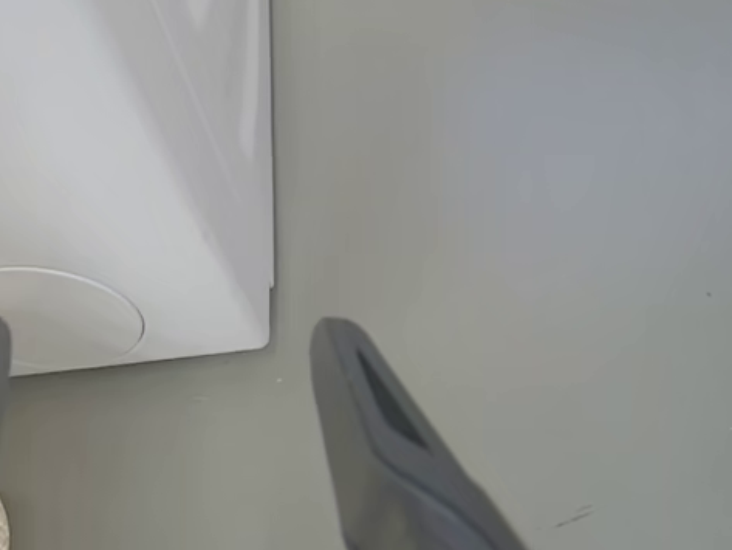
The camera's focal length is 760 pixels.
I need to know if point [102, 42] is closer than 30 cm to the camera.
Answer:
Yes.
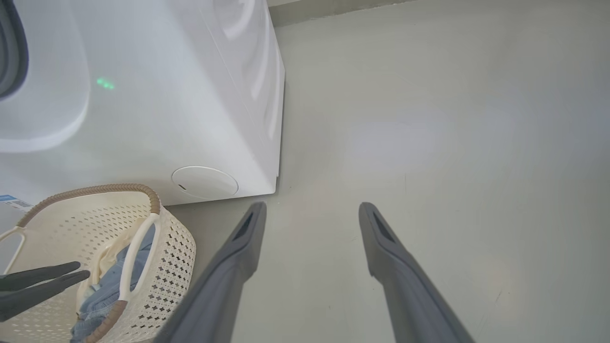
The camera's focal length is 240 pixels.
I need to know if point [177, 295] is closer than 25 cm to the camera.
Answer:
No.
